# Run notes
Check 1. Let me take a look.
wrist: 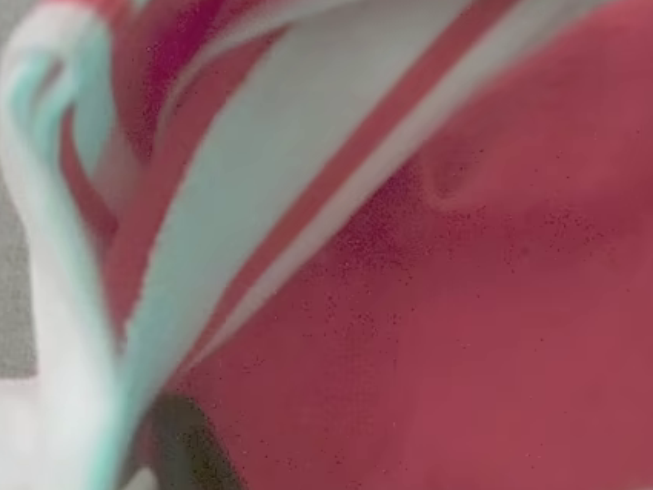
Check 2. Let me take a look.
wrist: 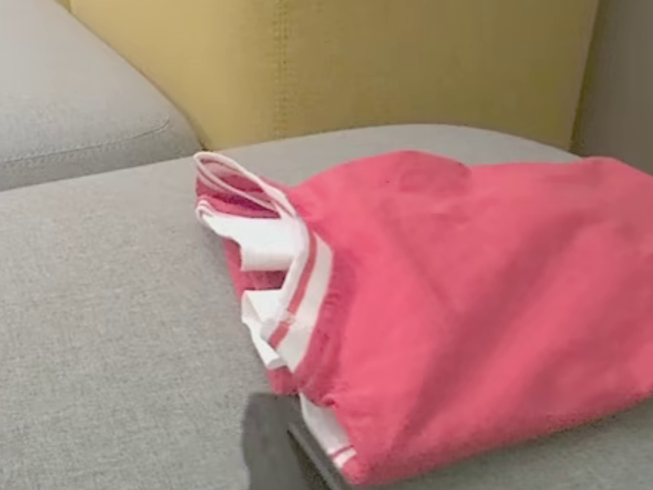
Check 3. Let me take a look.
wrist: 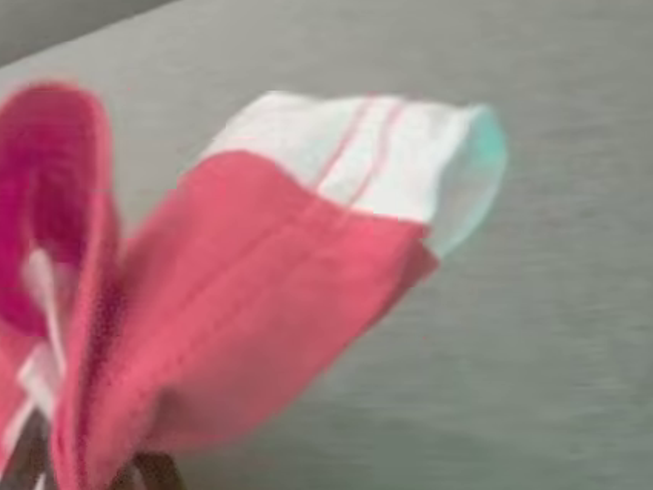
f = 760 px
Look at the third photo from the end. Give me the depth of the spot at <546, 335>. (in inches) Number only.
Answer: 5.1
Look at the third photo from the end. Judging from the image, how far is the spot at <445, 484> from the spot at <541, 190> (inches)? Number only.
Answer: 1.9
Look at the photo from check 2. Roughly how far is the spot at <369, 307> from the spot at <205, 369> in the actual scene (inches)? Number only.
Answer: 2.4
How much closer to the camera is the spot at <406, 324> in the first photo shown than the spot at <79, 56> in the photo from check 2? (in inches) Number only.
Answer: 30.3
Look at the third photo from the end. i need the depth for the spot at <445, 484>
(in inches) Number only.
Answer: 4.9
